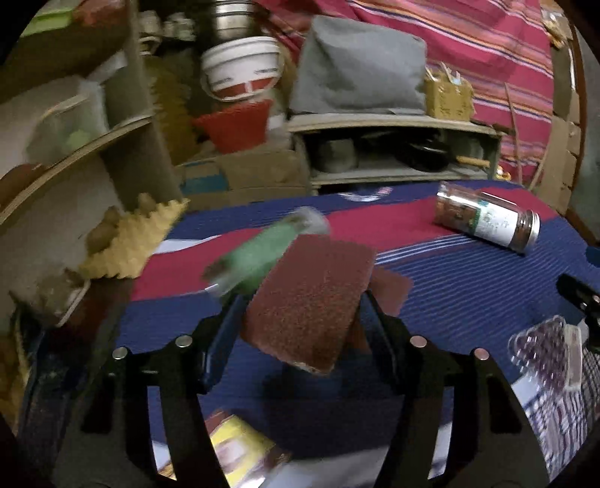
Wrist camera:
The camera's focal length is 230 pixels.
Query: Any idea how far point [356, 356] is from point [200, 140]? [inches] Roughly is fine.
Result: 34 in.
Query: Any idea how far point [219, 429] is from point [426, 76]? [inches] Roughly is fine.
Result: 36 in.
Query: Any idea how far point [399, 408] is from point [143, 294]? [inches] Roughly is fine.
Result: 12 in.
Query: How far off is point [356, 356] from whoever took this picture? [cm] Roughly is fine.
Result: 16 cm.
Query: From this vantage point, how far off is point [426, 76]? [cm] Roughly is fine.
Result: 54 cm.
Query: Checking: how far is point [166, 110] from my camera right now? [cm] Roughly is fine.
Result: 56 cm.
